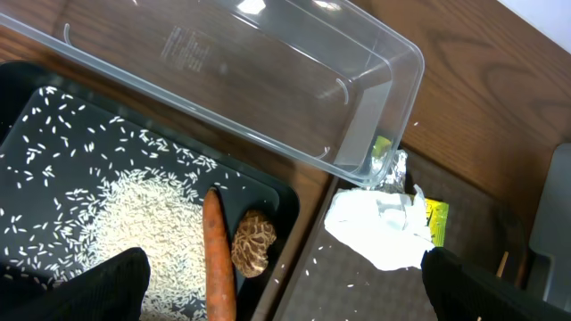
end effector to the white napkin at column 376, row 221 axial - 17.9 cm
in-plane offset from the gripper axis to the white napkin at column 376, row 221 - 9.5 cm right, then 12.2 cm down
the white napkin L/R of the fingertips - Right
